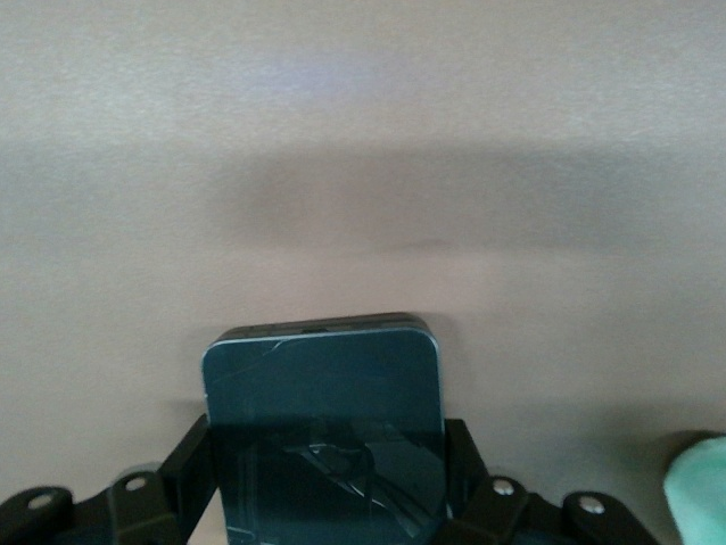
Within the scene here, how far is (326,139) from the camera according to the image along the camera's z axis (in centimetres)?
13.0

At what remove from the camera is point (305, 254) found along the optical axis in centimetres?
13.9

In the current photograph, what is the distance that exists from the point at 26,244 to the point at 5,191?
17mm

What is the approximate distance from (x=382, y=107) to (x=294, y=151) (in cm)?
2.9

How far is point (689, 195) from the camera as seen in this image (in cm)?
13.5

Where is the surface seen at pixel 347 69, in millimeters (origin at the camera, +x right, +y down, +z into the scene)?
(-4, -58, 125)

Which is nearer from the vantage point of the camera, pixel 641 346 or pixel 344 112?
pixel 344 112

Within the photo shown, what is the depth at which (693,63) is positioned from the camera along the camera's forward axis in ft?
0.412

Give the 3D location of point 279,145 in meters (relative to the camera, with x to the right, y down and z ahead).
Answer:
(-0.025, -0.038, 0.131)

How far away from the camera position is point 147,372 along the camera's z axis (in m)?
0.149

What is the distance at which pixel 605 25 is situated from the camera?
0.403 ft

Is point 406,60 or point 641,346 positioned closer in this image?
point 406,60

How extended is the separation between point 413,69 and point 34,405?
168 mm

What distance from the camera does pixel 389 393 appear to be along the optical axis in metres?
0.132

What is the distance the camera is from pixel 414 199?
0.443 feet

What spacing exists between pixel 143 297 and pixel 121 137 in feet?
0.163
